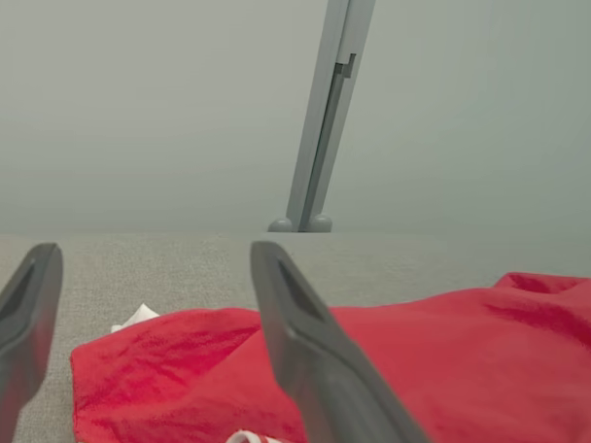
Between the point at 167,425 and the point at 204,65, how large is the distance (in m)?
0.56

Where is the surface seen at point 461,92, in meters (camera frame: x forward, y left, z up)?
(0.828, -0.249, 0.200)

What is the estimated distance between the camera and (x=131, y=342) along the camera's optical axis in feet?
0.78

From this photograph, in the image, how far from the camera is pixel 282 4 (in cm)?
66.5

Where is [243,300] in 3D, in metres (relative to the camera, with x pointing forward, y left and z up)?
(0.363, 0.039, -0.060)

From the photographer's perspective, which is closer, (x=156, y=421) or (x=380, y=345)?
(x=156, y=421)

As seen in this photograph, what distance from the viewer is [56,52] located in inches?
22.96

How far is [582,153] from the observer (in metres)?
0.96

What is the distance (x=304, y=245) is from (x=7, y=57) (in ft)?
1.51

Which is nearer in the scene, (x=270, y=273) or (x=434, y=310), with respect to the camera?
(x=270, y=273)

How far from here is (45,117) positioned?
2.011ft

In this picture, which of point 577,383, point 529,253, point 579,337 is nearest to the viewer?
point 577,383

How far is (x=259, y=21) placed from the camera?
0.66 m

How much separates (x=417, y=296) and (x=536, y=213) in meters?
0.68

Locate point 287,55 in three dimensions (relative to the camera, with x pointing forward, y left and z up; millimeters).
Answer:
(701, 13, 236)

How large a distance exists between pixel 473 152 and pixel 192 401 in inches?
30.69

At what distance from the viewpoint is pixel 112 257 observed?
39.6cm

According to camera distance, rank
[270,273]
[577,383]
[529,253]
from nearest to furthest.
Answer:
[270,273], [577,383], [529,253]

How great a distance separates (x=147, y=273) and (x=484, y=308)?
244 mm

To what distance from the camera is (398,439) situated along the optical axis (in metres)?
0.07

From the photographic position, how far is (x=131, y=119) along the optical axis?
0.66m

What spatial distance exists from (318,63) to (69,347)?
56.9cm

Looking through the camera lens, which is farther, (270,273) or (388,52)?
(388,52)
